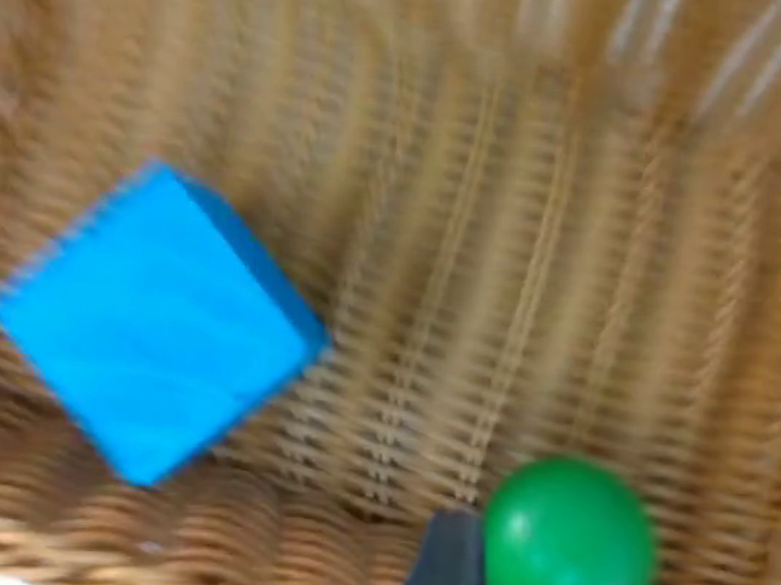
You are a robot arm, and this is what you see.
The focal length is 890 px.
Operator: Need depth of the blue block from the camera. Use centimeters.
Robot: 19.6 cm.
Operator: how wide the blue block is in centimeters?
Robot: 5.7 cm.
